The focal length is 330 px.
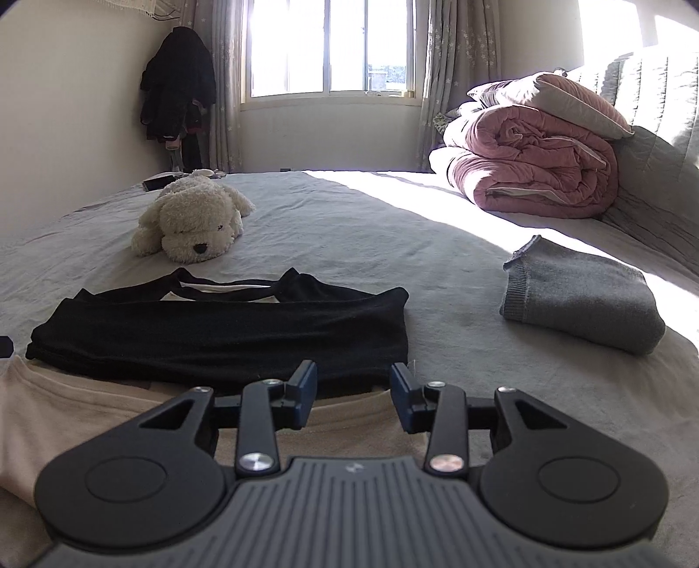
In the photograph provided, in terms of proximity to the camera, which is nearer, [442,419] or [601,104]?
[442,419]

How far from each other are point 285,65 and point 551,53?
197.5cm

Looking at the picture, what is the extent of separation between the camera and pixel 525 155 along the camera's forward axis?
0.745m

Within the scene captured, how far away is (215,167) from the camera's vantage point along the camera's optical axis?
7.516ft

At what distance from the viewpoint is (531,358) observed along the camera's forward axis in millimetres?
259

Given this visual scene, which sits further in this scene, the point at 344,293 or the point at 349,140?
the point at 349,140

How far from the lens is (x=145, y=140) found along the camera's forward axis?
1951 mm

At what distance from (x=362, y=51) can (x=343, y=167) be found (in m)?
1.011

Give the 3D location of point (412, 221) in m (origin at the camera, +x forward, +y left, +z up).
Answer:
(0.643, -0.123, 0.139)

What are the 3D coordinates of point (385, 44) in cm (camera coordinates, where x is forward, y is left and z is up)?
(203.1, -27.0, 195.0)

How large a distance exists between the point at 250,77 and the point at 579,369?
112.19 inches

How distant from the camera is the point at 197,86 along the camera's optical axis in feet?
6.040

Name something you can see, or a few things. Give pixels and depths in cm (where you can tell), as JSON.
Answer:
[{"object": "white plush dog", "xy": [192, 219], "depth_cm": 42.7}, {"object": "rolled pink quilt", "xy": [538, 166], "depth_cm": 74.9}, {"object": "folded grey garment", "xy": [586, 302], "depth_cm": 26.3}, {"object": "beige garment", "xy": [66, 420]}]

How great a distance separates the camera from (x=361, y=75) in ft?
7.142

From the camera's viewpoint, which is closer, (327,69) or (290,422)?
(290,422)

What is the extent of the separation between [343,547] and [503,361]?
0.845ft

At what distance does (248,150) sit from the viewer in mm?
2348

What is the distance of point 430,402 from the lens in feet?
0.308
